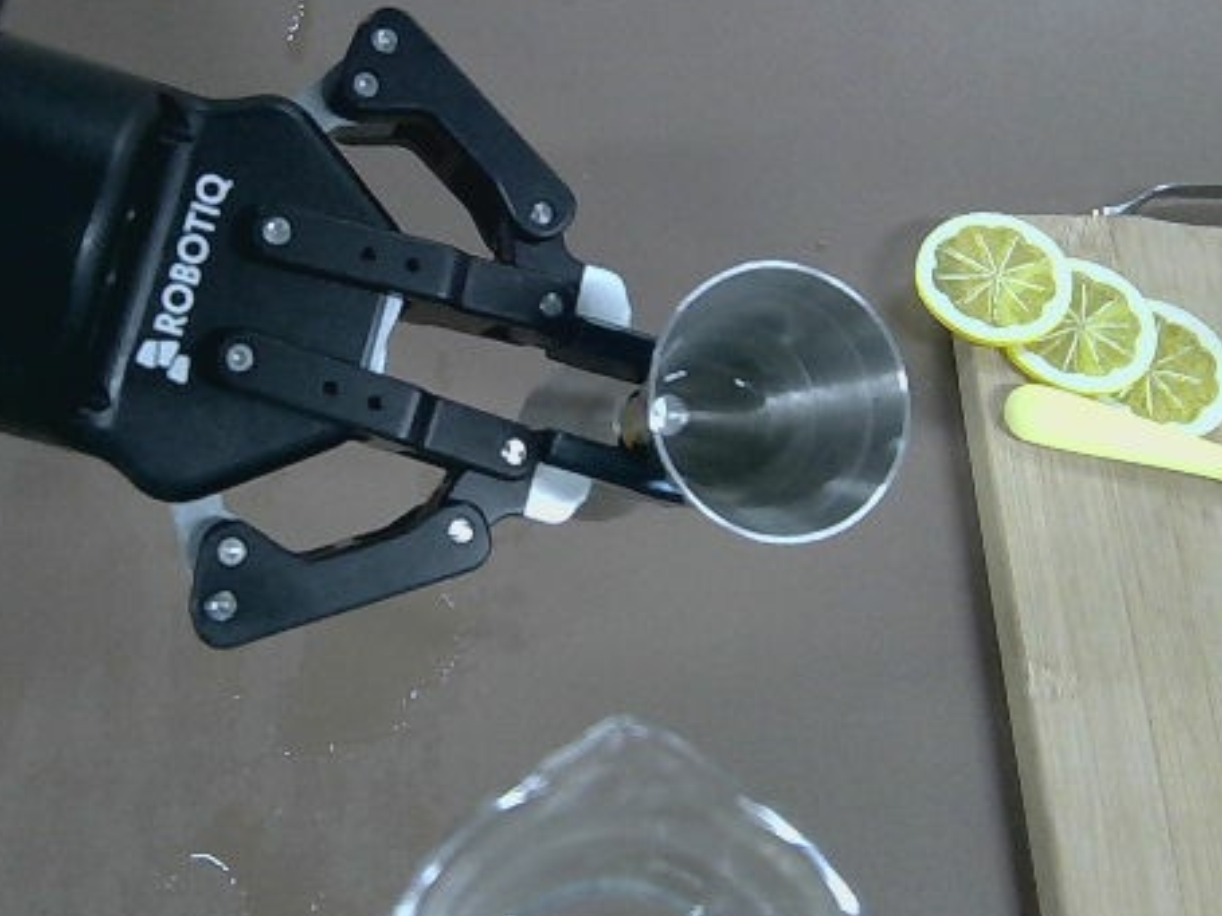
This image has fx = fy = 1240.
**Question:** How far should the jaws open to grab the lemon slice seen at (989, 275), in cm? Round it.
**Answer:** 6 cm

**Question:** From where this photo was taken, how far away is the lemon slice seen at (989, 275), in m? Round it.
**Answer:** 0.48 m

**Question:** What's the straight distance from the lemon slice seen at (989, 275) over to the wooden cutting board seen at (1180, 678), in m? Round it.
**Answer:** 0.16 m

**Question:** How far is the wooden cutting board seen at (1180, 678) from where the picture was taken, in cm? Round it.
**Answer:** 43 cm

